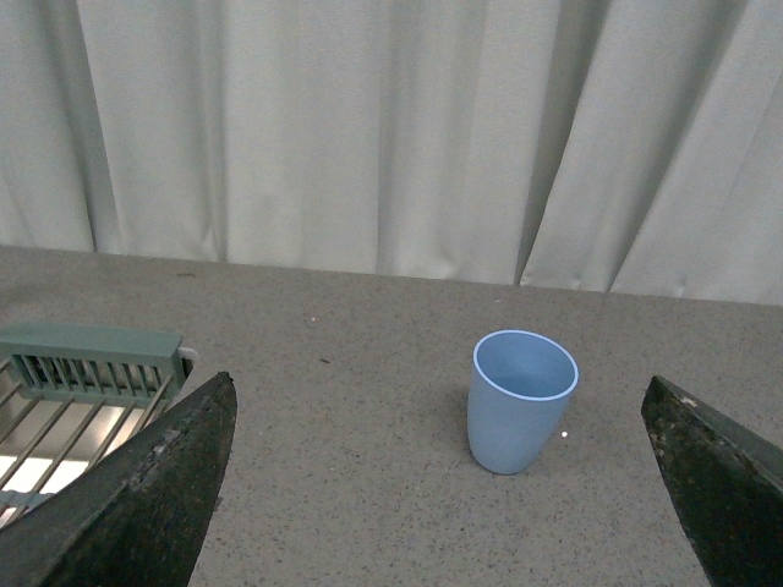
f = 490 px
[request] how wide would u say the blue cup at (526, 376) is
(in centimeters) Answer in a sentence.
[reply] Edge to edge, the blue cup at (526, 376) spans 7.1 cm.
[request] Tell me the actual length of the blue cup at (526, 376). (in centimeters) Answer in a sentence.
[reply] The object referred to as the blue cup at (526, 376) is roughly 11.8 cm long.
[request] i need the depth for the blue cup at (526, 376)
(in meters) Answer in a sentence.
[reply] The distance from the camera to the blue cup at (526, 376) is 0.416 m.
